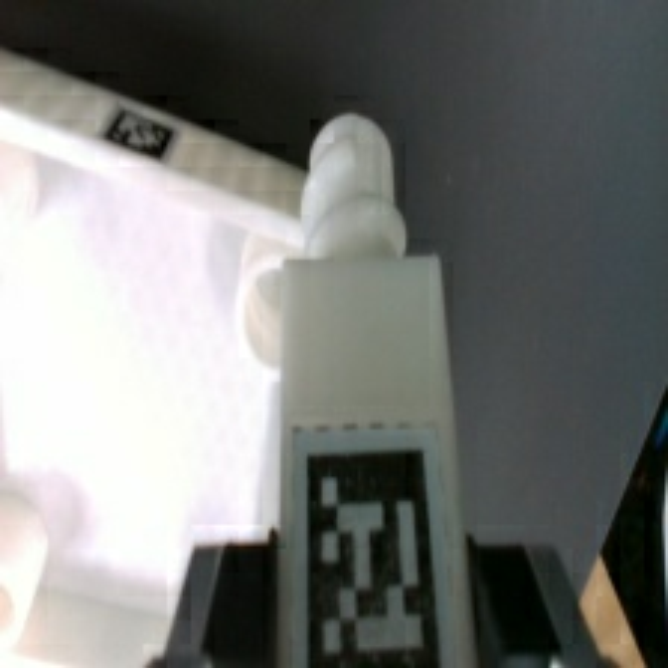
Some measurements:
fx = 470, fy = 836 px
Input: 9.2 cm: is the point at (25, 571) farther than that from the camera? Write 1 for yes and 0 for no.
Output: 1
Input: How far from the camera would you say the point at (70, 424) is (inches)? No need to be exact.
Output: Its depth is about 9 in.
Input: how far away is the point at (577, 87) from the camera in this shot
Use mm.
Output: Estimated at 197 mm.
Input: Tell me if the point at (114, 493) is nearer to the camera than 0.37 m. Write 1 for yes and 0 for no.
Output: 1
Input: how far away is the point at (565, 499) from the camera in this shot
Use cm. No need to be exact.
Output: 26 cm, roughly.
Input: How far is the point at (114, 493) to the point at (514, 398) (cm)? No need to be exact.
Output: I'd say 20 cm.
